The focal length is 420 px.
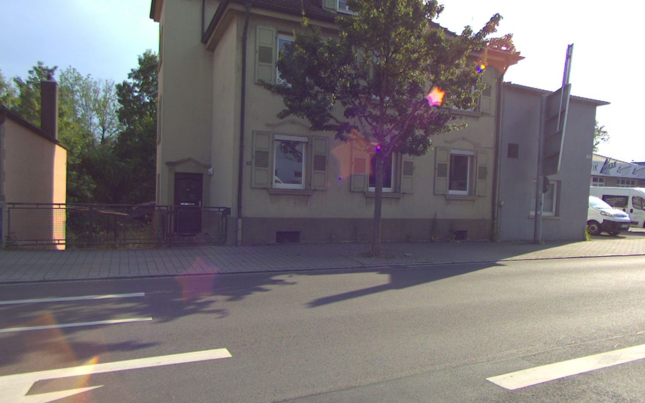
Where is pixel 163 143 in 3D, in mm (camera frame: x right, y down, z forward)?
(-5458, -1917, 14228)

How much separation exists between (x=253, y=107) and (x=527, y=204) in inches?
460

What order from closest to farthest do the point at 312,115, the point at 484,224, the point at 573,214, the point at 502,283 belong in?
the point at 502,283 → the point at 312,115 → the point at 484,224 → the point at 573,214

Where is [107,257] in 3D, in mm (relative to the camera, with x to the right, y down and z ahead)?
(-4651, 1156, 8884)

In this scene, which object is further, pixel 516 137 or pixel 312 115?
pixel 516 137

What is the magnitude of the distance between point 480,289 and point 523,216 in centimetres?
1081

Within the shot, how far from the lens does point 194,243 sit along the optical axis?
36.9 ft

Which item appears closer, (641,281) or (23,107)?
(641,281)

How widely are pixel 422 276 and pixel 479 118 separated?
9202mm

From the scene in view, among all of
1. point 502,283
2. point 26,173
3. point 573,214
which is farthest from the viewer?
point 573,214

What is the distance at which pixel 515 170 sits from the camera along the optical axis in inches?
654

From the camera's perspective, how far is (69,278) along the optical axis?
23.3 ft

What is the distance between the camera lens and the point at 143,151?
39.4 meters

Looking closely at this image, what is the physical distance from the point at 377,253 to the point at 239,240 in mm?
3895

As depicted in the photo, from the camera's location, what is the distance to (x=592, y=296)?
7.20 metres

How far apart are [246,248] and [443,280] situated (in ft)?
16.9

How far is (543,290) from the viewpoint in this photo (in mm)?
7512

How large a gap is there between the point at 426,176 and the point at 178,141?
8.68 metres

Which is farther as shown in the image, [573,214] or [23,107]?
[23,107]

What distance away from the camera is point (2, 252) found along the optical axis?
8.71 m

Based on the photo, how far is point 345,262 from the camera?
32.2 ft

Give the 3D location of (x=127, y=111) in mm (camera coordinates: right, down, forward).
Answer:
(-23056, -10206, 48723)

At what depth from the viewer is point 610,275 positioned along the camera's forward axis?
9.42 meters
